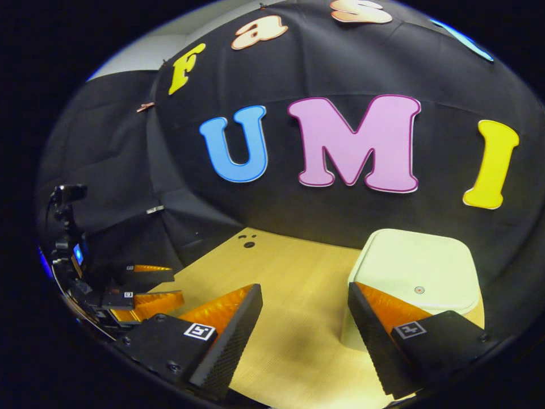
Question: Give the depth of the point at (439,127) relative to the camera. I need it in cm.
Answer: Looks like 25.7 cm.

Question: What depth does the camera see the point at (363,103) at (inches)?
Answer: The camera is 13.5 in from the point at (363,103).

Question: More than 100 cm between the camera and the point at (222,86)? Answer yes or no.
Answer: No

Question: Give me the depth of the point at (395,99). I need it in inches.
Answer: Estimated at 11.4 in.

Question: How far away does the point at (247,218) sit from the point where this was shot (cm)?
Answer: Approximately 88.2 cm.

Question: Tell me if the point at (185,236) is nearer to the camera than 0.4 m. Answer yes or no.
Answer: No

